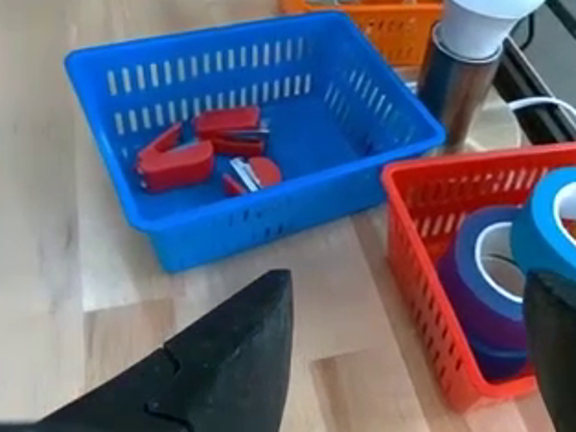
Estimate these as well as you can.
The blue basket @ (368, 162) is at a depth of 271 mm.
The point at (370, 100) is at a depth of 329 mm.
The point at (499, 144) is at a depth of 342 mm.
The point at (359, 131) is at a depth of 343 mm.
